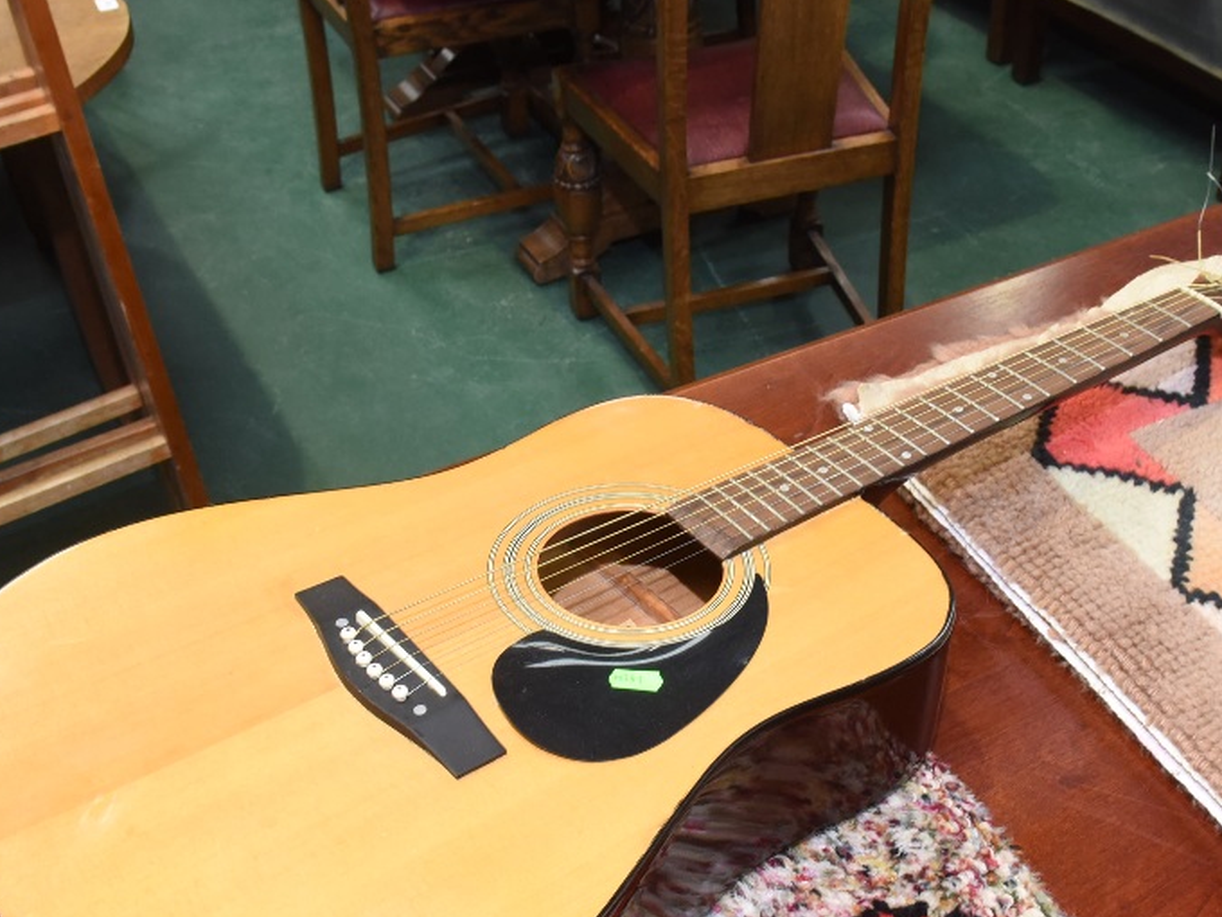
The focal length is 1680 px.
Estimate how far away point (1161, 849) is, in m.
1.09
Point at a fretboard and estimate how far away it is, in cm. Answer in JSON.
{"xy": [933, 425], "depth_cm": 122.4}
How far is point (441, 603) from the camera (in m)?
1.07
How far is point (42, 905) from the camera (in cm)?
88.9
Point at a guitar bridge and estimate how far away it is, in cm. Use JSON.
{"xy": [396, 676], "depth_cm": 100.9}
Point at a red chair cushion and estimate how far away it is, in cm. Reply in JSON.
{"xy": [712, 101], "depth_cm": 209.1}
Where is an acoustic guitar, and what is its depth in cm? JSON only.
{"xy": [455, 765], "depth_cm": 96.9}
